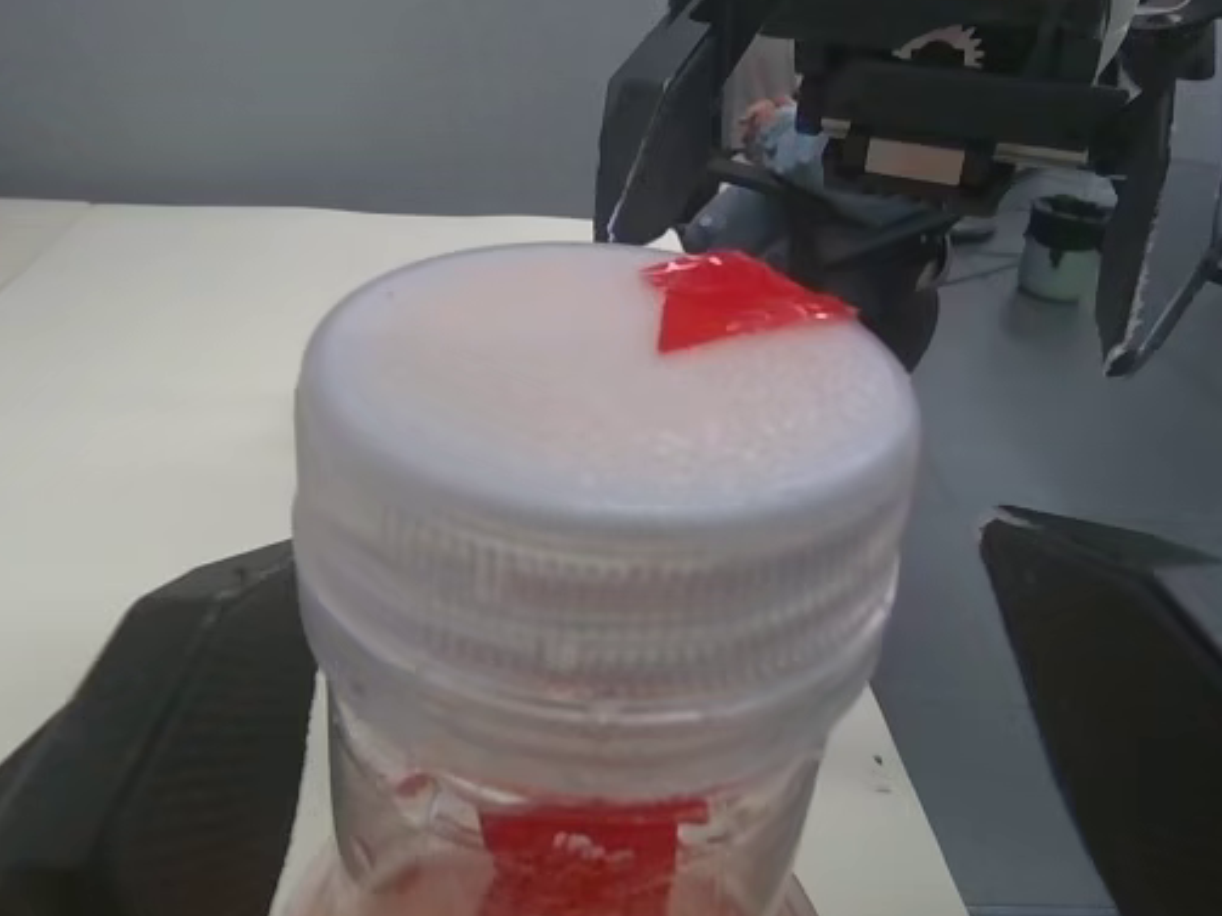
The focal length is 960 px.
Would you say the ribbed white cap is wider than 0.02m? (Y/N)

Y

What is the true 3D distance from the bottle @ <606, 479> to the ribbed white cap @ <596, 562>? Answer in a sentence.

The ribbed white cap @ <596, 562> lies at a distance from the bottle @ <606, 479> of about 0.005m.

How much distance separates the camera from the ribbed white cap? Answer in a sentence.

Along the camera's viewing axis, the ribbed white cap is 0.056m out.

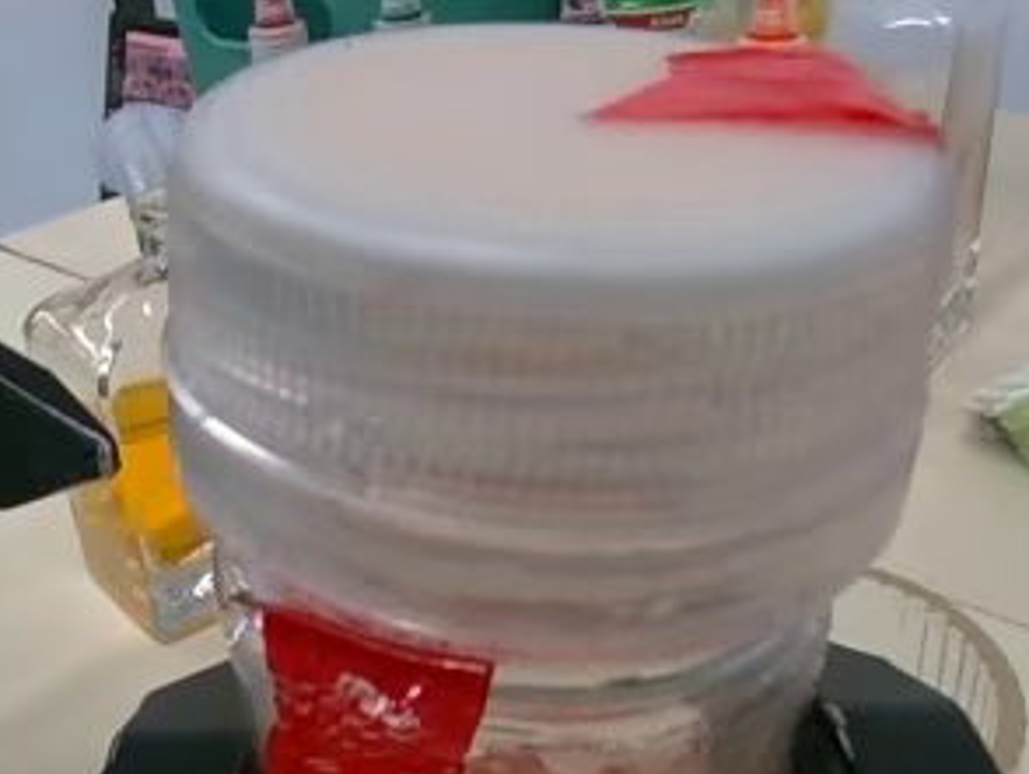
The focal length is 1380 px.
Would you say the white cap @ <530, 376> is wider than 0.02m? (Y/N)

Y

How much distance separates the camera from the white cap @ <530, 376>? Answer in a sentence.

Along the camera's viewing axis, the white cap @ <530, 376> is 0.057m out.

